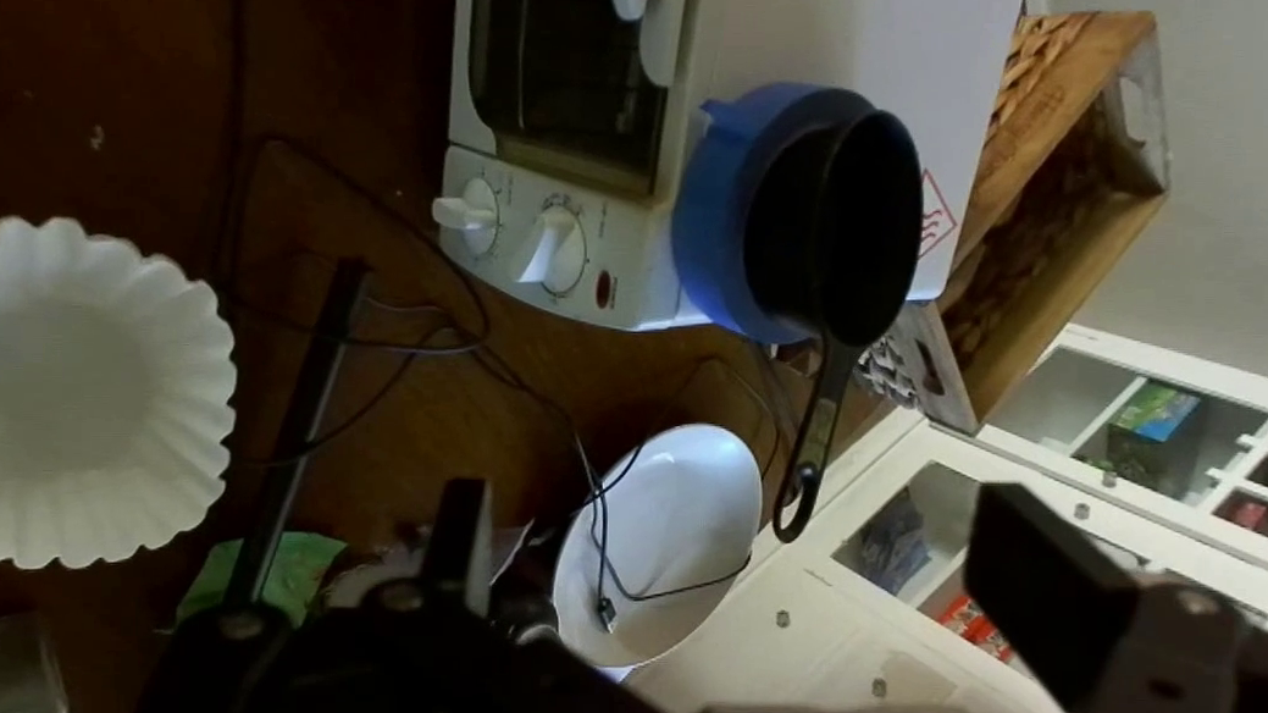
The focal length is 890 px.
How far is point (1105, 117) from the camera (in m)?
0.773
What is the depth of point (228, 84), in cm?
43.8
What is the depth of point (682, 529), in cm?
76.3
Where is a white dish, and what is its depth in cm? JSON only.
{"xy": [54, 419], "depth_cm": 43.8}
